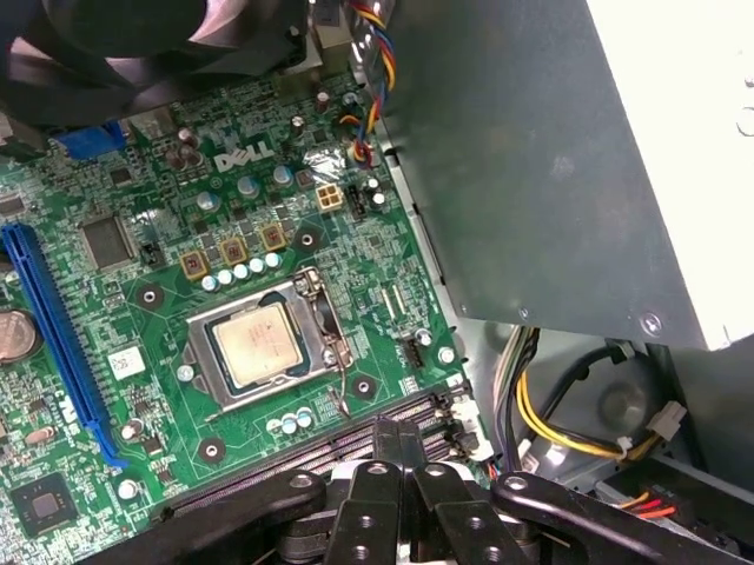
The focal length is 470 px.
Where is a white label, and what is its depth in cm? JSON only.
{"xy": [126, 364], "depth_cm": 20.6}
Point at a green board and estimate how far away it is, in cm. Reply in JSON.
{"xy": [368, 259], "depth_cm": 22.5}
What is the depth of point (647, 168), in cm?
9.2
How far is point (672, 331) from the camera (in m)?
0.10
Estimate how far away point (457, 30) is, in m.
0.14
